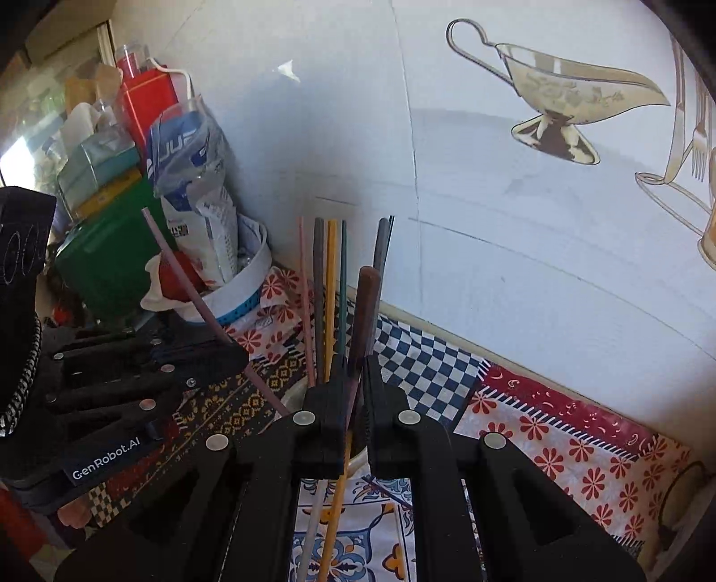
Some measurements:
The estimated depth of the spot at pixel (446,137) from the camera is 152 millimeters.
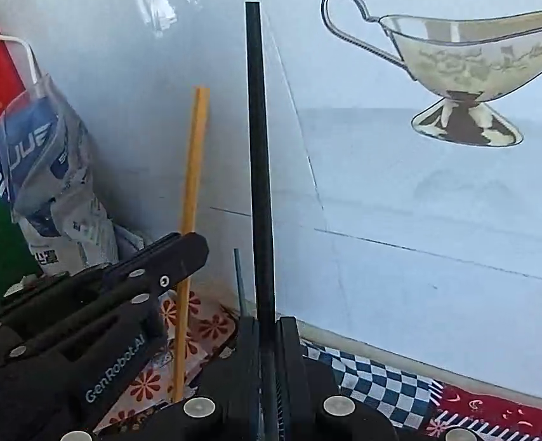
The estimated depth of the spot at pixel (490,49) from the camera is 135 millimeters.
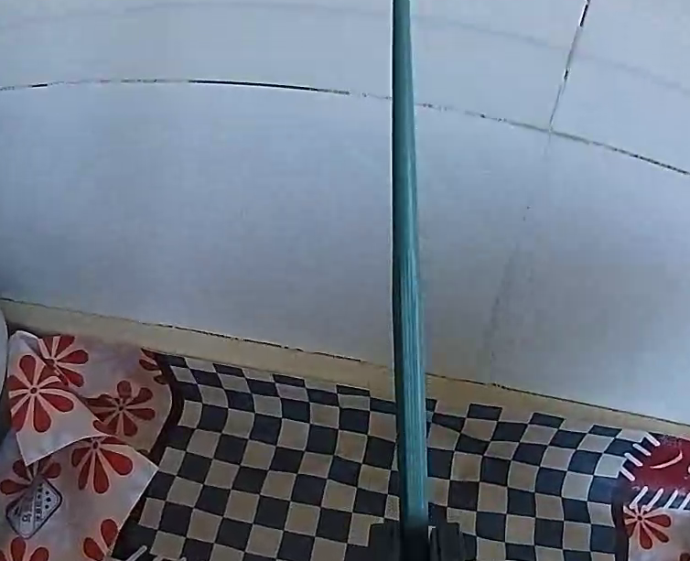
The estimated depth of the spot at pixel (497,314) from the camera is 225 millimeters.
